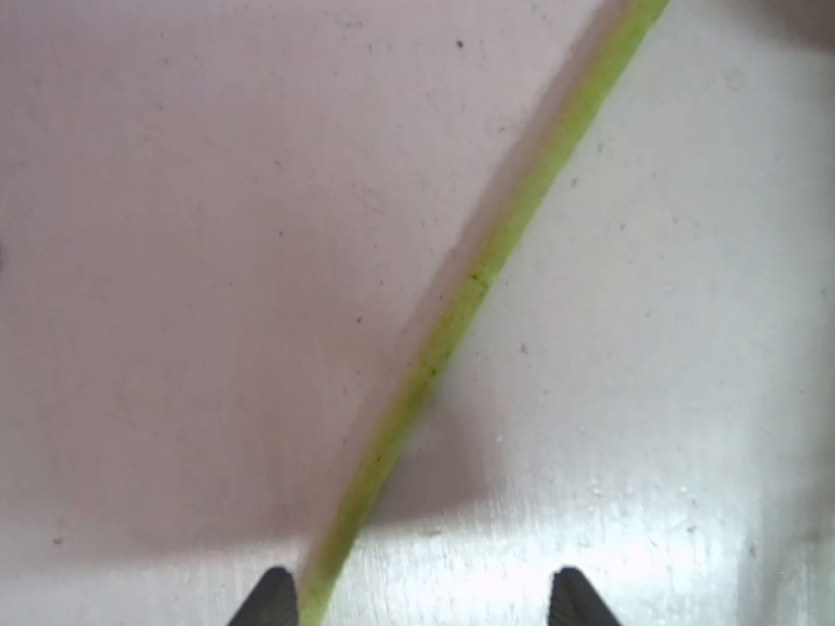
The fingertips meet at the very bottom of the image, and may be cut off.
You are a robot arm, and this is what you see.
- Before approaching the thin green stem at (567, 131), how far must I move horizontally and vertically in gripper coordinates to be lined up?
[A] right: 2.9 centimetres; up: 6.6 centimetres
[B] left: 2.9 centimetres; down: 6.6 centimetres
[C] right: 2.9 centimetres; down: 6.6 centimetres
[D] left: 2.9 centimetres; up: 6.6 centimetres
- [A]
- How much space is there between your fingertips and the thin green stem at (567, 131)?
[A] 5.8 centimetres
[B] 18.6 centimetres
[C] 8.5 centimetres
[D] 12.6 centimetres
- [C]
